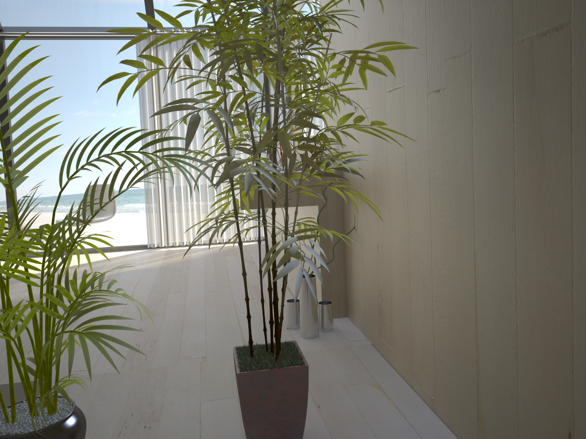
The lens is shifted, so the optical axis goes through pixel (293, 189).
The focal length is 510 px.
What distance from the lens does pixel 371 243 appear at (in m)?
2.22

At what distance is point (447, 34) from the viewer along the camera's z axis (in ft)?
4.75

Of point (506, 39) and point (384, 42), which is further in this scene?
point (384, 42)

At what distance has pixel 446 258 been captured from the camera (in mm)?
1524

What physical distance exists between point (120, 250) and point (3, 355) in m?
2.64

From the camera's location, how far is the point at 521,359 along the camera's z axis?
118 cm

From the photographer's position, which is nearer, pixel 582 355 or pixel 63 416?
pixel 582 355

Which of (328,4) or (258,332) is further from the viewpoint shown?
(258,332)

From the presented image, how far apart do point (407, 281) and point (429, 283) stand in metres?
0.19

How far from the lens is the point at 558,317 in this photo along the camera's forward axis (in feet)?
3.44

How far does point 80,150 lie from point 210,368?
13.6 m

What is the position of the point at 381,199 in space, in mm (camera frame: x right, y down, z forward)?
(360, 41, 2050)

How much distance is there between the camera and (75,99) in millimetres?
14238

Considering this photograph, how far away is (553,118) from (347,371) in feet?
4.37

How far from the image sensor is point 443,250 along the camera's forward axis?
1.54m

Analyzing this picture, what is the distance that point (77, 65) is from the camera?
46.6 ft

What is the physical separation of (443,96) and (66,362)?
1900 mm

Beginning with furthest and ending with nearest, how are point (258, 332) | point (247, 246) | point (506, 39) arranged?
1. point (247, 246)
2. point (258, 332)
3. point (506, 39)

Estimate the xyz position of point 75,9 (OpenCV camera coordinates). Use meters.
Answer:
(-6.07, -5.02, 14.12)

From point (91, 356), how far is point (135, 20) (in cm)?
1401

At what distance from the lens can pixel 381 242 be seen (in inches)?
82.0

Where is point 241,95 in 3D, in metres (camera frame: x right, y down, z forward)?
(-0.14, -0.25, 1.38)

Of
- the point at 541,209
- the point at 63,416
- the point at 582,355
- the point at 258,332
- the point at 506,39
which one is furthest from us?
the point at 258,332
